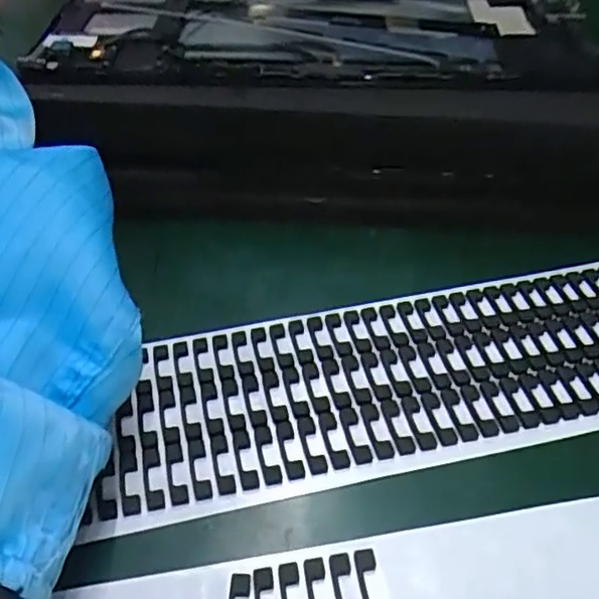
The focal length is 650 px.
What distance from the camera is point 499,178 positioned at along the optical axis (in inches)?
10.51

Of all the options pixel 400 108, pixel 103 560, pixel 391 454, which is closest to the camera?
pixel 103 560

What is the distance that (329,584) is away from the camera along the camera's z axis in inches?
6.72

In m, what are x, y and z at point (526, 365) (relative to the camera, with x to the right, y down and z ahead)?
(0.077, 0.023, 0.223)

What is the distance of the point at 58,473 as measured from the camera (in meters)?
0.144

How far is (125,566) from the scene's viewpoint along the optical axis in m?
0.172

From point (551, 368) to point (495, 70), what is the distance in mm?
123

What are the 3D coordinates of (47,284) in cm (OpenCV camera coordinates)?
(-6.6, -0.4, 16.7)

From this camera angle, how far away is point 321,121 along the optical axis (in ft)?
0.827

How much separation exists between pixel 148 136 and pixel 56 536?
170mm

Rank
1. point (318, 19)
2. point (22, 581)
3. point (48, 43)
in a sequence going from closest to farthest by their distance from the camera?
point (22, 581), point (48, 43), point (318, 19)

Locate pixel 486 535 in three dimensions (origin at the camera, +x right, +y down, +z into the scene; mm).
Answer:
(52, 66, 182)

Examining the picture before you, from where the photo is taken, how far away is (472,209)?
11.00 inches

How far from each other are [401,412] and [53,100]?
17.8 centimetres

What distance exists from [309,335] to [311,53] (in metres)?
0.125

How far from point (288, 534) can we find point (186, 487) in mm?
33

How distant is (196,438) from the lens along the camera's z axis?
7.93 inches

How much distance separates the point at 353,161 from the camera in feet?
0.866

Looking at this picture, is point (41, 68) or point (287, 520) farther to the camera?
point (41, 68)

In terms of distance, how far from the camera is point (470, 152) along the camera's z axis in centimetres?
25.8

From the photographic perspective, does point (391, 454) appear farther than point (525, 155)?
No

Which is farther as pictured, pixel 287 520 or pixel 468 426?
pixel 468 426

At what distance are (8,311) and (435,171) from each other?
6.84 inches
